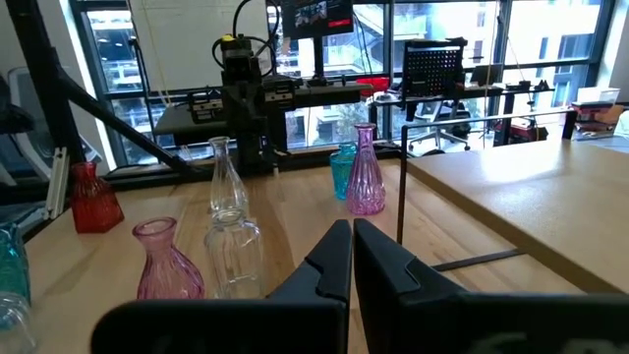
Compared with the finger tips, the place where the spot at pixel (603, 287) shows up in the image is lower.
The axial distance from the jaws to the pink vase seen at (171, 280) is 0.148 meters.
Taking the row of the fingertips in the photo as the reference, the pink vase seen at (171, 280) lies below it.
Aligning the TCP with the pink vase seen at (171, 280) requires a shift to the left.
